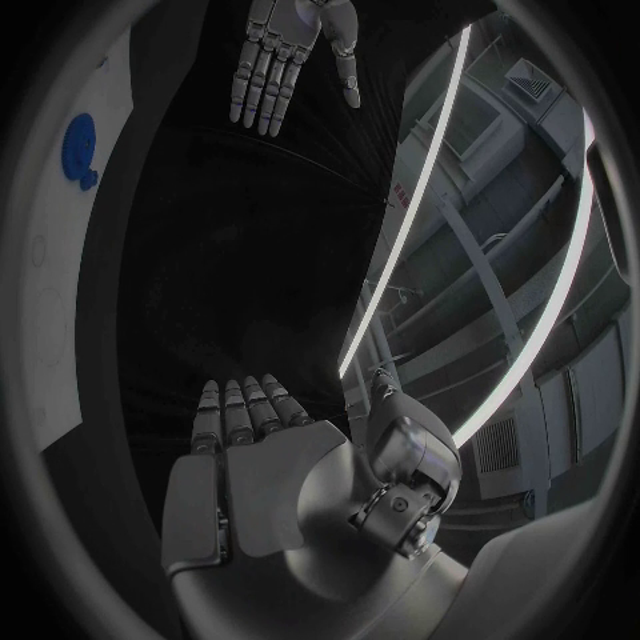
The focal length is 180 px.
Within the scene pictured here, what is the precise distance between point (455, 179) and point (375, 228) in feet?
4.92

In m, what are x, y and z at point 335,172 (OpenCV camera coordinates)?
(0.102, -0.595, 0.794)

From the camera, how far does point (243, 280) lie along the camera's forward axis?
727 mm

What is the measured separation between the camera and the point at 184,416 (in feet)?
2.09

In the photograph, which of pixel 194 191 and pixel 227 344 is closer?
pixel 194 191

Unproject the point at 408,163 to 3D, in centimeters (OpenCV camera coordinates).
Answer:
(117.4, -157.1, 176.1)

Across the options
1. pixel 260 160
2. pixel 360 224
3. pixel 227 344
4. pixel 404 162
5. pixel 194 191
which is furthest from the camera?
pixel 404 162

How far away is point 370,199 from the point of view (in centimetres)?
96.2

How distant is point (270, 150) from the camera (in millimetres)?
610

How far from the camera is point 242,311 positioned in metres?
0.76

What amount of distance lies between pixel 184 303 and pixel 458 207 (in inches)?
96.93

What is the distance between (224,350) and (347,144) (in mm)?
1020

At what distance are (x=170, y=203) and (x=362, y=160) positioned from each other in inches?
37.23

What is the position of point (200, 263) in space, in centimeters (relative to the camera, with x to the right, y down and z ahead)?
(-44.8, -17.5, 60.7)

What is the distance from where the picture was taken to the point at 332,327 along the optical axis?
3.580 ft

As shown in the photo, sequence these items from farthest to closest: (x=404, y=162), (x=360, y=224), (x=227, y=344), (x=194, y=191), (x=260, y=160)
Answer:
(x=404, y=162) > (x=360, y=224) > (x=227, y=344) > (x=260, y=160) > (x=194, y=191)

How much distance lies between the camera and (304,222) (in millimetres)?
802

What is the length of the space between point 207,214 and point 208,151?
195 millimetres

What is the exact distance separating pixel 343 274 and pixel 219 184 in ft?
2.40

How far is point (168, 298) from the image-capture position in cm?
55.5

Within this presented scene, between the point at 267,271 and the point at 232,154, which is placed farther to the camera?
the point at 267,271

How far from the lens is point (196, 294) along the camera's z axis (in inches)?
24.57
